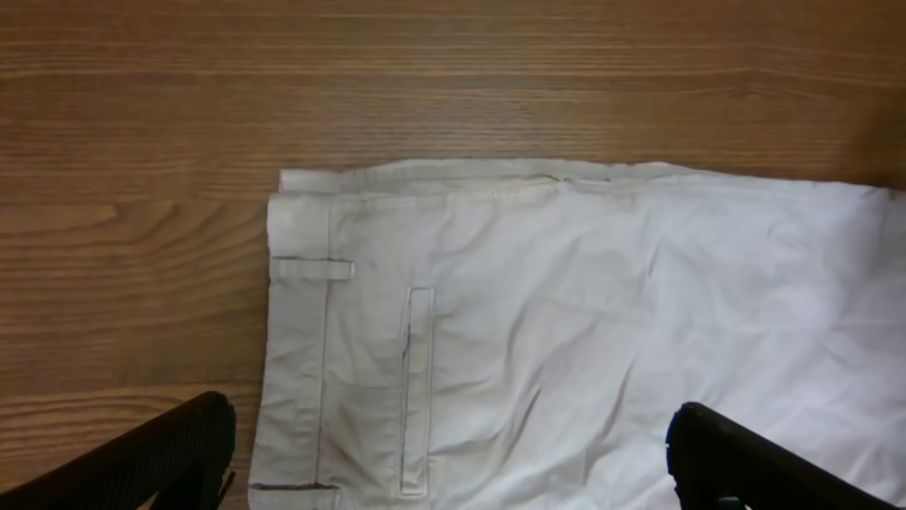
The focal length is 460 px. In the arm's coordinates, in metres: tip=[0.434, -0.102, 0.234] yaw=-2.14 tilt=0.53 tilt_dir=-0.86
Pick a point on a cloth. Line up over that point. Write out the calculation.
Cloth: at (520, 299)
Spot straight below the gripper: (399, 317)
Gap right in the image ≈ 0.088 m
Gap up in the image ≈ 0.014 m
Image right, in the arm's axes = (cos(yaw), sin(yaw)) = (cos(-2.14), sin(-2.14)) = (-0.539, -0.842)
Image up, in the arm's axes = (-sin(yaw), cos(yaw)) = (0.842, -0.539)
Move = gap right × image right + gap up × image up = 0.088 × (-0.539, -0.842) + 0.014 × (0.842, -0.539) = (-0.036, -0.082) m
Goal = tip + move = (0.434, -0.102) + (-0.036, -0.082) = (0.398, -0.184) m
Length of the move = √((-0.036)² + (-0.082)²) = 0.090 m
Lined up already (within 0.02 m)? 0.090 ≥ 0.02, so no
